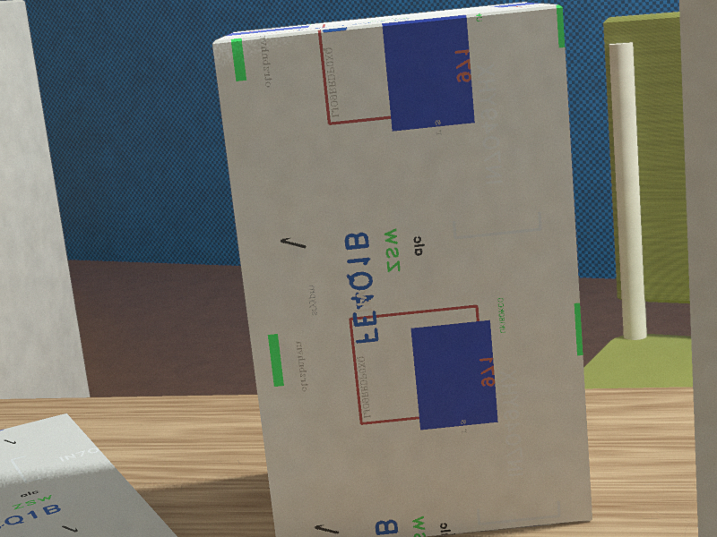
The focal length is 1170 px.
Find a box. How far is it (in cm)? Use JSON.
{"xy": [410, 270], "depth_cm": 34.7}
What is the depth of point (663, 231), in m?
1.397
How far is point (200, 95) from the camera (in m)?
4.017
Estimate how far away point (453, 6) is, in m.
3.482
